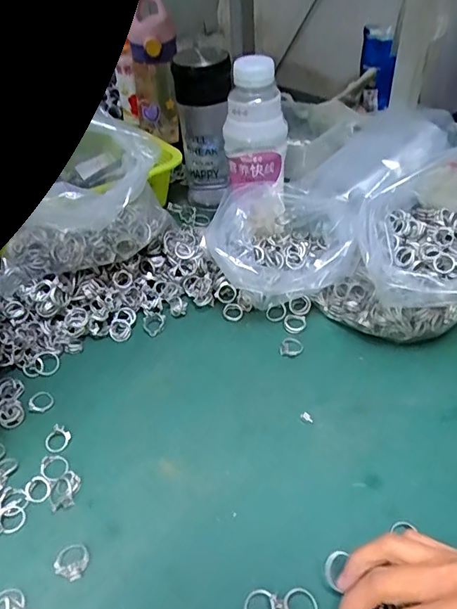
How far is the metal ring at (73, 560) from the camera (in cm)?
33.0
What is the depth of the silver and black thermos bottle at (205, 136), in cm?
58.9
